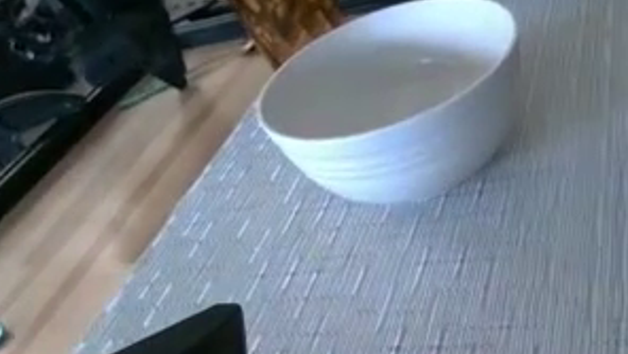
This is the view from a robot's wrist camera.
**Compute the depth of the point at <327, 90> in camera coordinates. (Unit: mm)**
451 mm or so.

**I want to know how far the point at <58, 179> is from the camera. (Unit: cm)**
Looks like 66 cm.

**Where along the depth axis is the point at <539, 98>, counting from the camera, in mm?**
About 451 mm.

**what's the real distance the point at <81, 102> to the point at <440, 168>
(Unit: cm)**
About 48 cm apart.

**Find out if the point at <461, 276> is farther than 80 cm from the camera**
no

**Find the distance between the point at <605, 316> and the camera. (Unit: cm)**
Around 28 cm.

